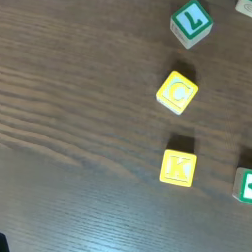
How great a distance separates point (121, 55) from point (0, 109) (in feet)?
0.448

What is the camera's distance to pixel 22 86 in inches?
13.80

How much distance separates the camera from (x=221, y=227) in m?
0.319

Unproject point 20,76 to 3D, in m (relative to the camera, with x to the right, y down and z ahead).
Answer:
(-0.107, -0.051, 0.351)

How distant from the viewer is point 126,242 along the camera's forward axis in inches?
12.96

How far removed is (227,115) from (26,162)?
0.212 metres

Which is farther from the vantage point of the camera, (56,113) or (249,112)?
(56,113)

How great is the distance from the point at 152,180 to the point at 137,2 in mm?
185

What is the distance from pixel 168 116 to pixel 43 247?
185mm

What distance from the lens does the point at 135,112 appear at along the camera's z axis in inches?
13.21

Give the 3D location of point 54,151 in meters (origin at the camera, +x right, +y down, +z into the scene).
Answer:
(-0.072, 0.026, 0.343)

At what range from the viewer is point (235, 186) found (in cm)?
31.0

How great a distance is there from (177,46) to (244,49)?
0.069 metres

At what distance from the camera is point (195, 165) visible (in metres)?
0.326

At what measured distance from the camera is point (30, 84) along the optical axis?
13.77 inches

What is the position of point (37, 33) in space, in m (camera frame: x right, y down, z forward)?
(-0.090, -0.096, 0.352)

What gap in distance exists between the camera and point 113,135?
337mm

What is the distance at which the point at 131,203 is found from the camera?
0.331 meters

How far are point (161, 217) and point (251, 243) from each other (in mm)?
96

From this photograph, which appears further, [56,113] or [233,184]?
[56,113]
